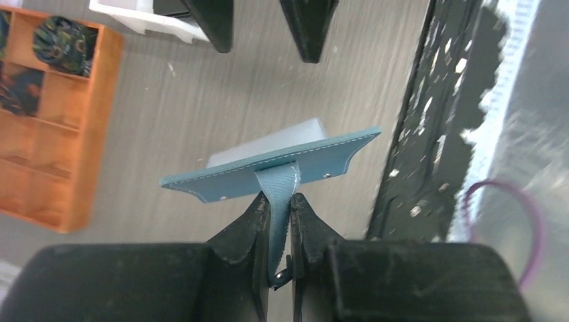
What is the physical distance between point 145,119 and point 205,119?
110 millimetres

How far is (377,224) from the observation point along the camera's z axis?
1.416 feet

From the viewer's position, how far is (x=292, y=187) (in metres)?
0.133

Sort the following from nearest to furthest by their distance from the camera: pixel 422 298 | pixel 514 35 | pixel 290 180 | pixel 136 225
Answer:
pixel 422 298, pixel 290 180, pixel 514 35, pixel 136 225

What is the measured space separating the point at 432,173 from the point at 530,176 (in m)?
0.127

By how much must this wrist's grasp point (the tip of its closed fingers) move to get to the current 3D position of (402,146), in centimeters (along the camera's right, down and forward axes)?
(17.5, -4.2, 27.5)

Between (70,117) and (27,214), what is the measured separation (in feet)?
0.592

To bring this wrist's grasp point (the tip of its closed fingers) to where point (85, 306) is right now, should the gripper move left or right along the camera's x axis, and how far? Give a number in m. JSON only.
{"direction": "left", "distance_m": 0.018}

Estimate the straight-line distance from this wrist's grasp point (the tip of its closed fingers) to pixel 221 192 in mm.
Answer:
32

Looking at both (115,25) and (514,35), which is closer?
(514,35)

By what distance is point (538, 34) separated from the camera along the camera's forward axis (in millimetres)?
390

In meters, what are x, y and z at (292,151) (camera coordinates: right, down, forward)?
(0.004, -0.005, 0.132)

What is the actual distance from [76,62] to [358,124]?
0.450 metres

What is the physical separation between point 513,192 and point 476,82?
0.162 m

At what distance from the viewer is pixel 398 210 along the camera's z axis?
42.4 cm

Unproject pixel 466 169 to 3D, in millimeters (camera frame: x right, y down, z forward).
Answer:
(258, 9, 408)

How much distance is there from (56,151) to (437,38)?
0.650m

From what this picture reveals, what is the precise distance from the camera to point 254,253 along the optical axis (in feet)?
0.256

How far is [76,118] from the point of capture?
0.512 m

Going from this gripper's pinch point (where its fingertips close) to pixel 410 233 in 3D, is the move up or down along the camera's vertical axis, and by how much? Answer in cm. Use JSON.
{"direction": "down", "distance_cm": 8.4}

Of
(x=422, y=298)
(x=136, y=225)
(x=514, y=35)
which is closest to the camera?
(x=422, y=298)

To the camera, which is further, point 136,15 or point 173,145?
point 173,145

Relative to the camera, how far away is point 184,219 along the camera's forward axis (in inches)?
19.15

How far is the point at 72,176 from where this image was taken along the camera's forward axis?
0.467 meters

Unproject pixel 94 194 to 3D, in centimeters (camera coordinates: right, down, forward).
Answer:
(-33.9, 5.6, 51.5)

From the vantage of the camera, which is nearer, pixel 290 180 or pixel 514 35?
pixel 290 180

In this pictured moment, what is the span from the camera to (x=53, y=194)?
1.703ft
